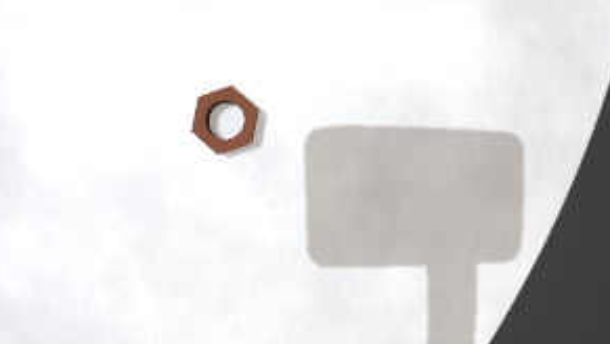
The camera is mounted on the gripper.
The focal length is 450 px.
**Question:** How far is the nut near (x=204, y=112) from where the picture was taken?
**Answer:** 0.113 m

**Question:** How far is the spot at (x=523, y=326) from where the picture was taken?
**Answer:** 0.863 m

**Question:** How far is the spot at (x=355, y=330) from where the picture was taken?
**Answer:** 0.129 m

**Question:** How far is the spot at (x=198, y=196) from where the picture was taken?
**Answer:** 0.123 m

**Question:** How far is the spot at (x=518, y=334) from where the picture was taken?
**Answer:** 0.864 m

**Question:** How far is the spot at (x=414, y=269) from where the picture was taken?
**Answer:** 0.129 m

